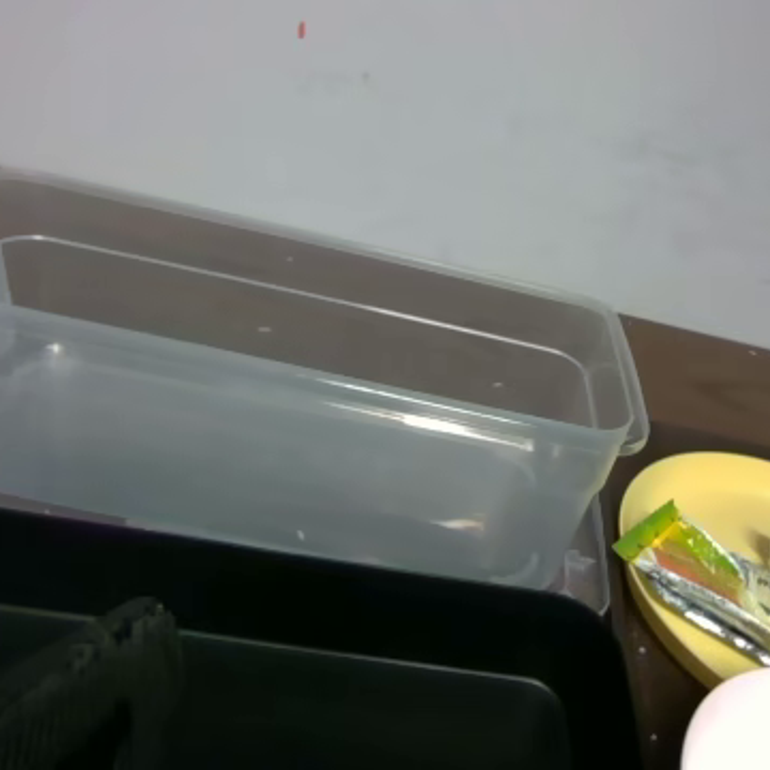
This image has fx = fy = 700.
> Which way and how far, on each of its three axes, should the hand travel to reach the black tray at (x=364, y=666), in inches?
1.8 in to the left, then 5.7 in down, then 4.9 in forward
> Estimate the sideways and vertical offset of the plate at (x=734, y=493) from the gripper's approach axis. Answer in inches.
5.7 in to the right, then 6.3 in down
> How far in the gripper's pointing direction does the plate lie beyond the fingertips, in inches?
10.5 in
